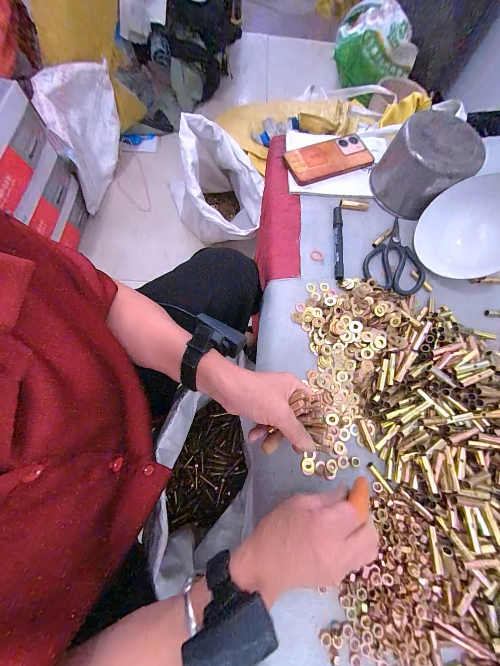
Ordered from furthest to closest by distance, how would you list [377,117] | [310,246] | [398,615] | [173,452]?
1. [377,117]
2. [310,246]
3. [173,452]
4. [398,615]

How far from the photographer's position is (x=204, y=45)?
2.571 ft

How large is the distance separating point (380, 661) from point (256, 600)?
196 mm

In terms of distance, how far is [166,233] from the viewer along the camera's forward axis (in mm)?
864

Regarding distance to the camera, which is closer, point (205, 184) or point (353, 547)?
point (353, 547)

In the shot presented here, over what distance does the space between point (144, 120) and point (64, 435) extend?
1123mm

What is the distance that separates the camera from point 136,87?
899mm

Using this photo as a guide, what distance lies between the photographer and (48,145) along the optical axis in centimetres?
64.2

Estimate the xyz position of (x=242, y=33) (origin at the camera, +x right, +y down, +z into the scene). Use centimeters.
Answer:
(-2.8, -110.7, 94.1)

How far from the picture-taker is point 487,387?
1.059 feet

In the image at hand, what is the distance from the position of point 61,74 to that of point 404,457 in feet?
3.65

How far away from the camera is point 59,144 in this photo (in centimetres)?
67.6

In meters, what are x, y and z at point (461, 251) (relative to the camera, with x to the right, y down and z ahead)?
(0.322, -0.124, 0.389)

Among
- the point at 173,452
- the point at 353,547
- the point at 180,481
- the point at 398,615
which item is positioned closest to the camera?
the point at 353,547

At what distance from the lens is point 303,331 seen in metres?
0.38

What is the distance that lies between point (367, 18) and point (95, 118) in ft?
3.15

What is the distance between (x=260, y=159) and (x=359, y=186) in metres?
0.47

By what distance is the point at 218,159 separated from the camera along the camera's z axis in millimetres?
670

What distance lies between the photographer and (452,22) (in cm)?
78.5

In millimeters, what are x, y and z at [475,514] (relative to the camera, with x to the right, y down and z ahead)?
(260, 210, 294)

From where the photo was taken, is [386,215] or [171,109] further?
[171,109]

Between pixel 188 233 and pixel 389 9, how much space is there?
2.893 feet

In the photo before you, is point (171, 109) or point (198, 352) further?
point (171, 109)
